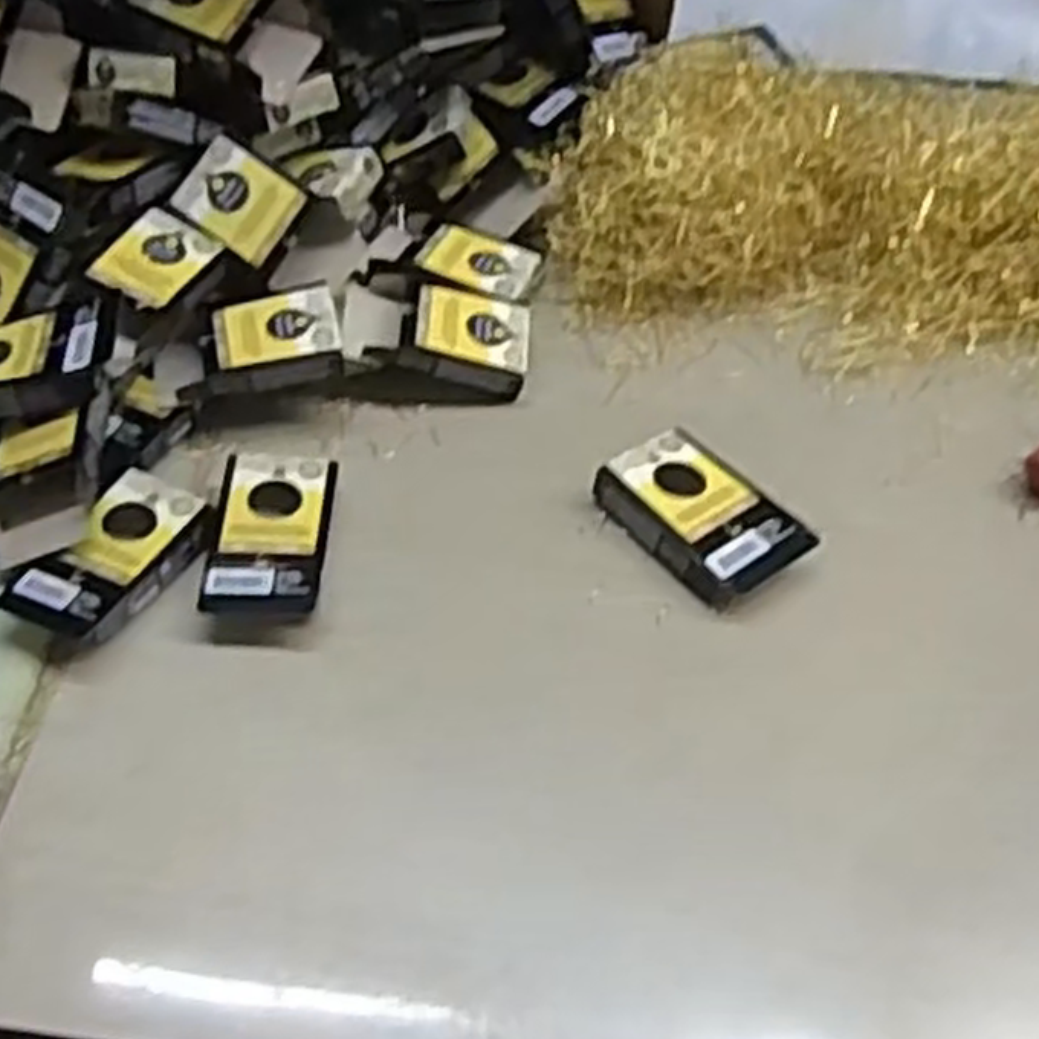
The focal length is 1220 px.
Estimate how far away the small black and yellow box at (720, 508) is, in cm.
58.7
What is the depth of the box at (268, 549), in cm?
58.2
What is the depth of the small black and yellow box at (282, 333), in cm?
62.3
